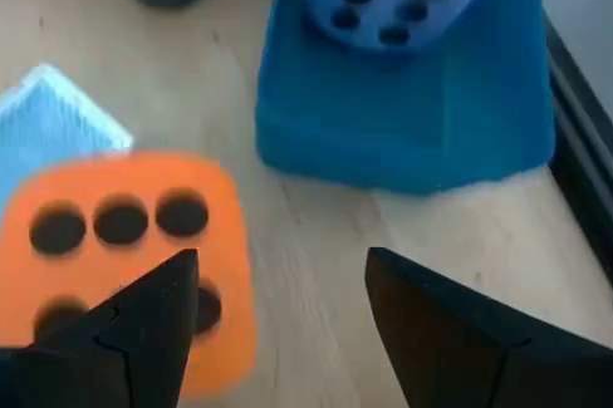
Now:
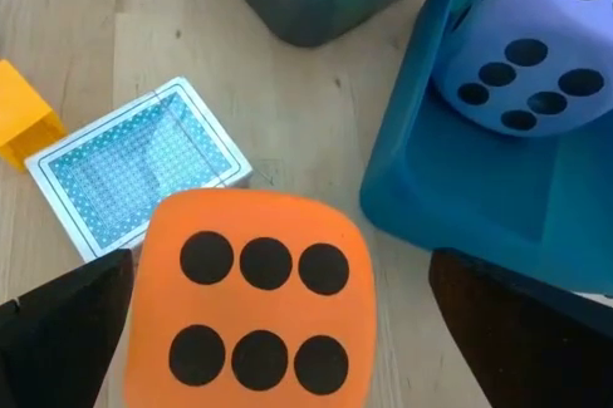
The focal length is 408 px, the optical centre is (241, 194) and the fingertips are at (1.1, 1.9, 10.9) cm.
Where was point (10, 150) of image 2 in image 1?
out of view
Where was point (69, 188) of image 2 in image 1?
out of view
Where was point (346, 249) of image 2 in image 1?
[205, 188]
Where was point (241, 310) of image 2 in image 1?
[100, 269]
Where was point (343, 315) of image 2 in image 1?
[209, 251]
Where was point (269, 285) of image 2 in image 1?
[127, 239]
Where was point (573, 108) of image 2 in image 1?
[435, 9]
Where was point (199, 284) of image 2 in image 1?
[53, 256]
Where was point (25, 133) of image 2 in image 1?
out of view
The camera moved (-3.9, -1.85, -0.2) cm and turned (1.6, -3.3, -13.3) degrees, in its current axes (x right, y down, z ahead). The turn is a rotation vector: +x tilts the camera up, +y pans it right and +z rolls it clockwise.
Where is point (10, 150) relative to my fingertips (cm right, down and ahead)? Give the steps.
Match in image 1: out of view, so can't triangulate
Estimated depth ≈ 18.8 cm
Right of the camera = (x - centre x) × depth / focal length = (10 - 241) × 18.8 / 408 = -10.6 cm
Down from the camera = (y - centre y) × depth / focal length = (150 - 194) × 18.8 / 408 = -2.0 cm
From the fingertips = (right, down, depth) - fingertips = (-10.6, -2.0, 18.8) - (1.1, 1.9, 10.9) = (-11.7, -3.9, 7.9) cm
Would closing now pinch that exact spot? no
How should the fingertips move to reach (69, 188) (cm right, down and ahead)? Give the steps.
Match in image 1: out of view, so can't triangulate
Estimated depth ≈ 19.1 cm
Right of the camera = (x - centre x) × depth / focal length = (69 - 241) × 19.1 / 408 = -8.1 cm
Down from the camera = (y - centre y) × depth / focal length = (188 - 194) × 19.1 / 408 = -0.3 cm
From the fingertips = (right, down, depth) - fingertips = (-8.1, -0.3, 19.1) - (1.1, 1.9, 10.9) = (-9.2, -2.2, 8.2) cm
Would closing now pinch that exact spot? no
